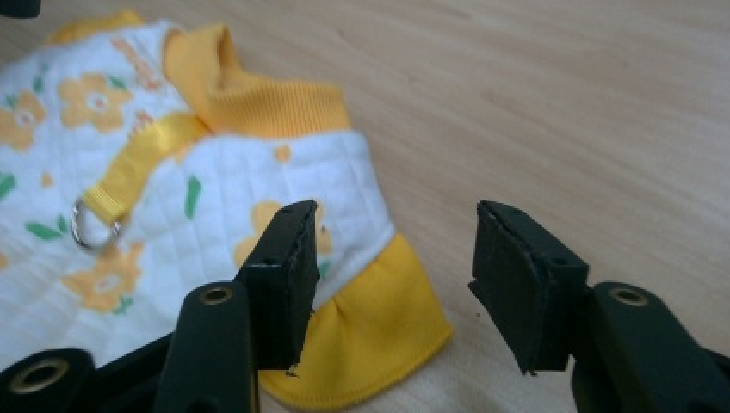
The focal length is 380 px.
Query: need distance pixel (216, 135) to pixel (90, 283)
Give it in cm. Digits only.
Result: 7.0
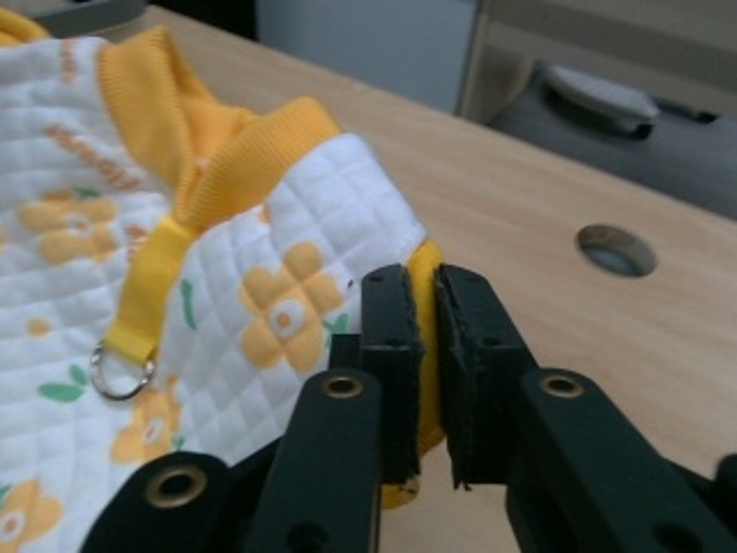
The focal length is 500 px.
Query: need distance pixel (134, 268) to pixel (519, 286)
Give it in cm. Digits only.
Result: 19.6
